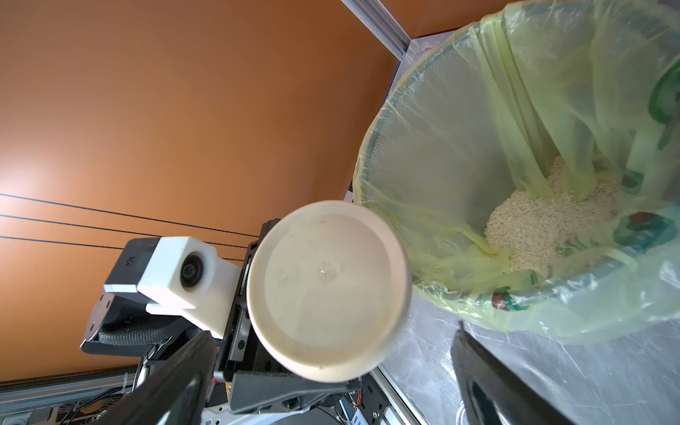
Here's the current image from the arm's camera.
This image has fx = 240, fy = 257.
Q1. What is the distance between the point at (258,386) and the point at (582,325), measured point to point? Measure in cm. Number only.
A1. 20.9

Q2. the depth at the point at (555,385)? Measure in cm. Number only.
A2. 31.7

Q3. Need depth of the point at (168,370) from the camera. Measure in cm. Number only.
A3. 7.3

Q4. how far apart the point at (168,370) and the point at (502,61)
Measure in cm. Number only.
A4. 31.6

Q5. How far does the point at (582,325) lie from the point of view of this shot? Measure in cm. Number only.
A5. 15.3

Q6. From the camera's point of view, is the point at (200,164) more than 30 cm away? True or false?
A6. True.

